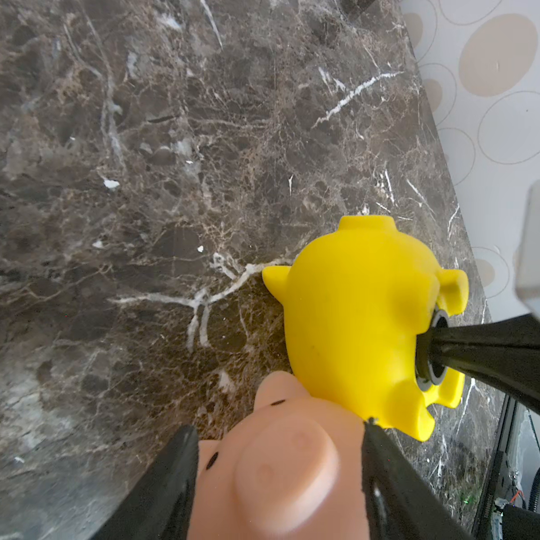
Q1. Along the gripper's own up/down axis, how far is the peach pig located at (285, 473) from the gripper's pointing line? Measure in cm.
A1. That's 1.5 centimetres down, gripper frame.

